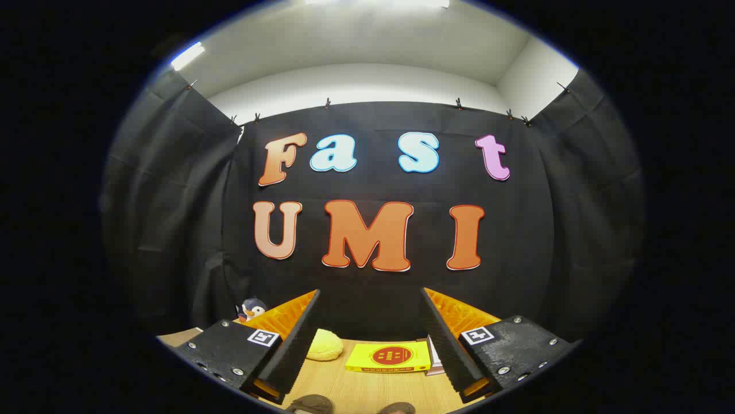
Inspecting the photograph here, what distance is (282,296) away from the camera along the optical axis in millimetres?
796

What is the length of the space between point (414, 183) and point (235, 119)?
178.5cm

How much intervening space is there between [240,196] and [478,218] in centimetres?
131.3

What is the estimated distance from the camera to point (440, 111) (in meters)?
0.874

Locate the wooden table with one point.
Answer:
(344,379)

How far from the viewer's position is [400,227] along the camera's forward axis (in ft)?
2.503

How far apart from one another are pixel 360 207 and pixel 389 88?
1.037 metres

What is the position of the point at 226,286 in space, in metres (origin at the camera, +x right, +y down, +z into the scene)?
(-0.918, 0.517, 0.829)

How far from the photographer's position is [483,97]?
0.964 metres

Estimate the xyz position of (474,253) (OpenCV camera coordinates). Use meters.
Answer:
(0.432, 0.191, 0.703)

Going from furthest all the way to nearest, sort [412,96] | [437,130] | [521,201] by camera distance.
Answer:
[412,96] → [437,130] → [521,201]

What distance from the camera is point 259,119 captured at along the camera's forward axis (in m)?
1.106

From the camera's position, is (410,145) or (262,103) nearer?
(410,145)

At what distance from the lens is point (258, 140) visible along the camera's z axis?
1045 mm

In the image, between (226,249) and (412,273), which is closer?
(412,273)

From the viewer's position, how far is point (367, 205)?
0.813 metres

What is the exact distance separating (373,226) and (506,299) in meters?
0.761

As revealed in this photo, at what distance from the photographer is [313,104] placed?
3.577 ft
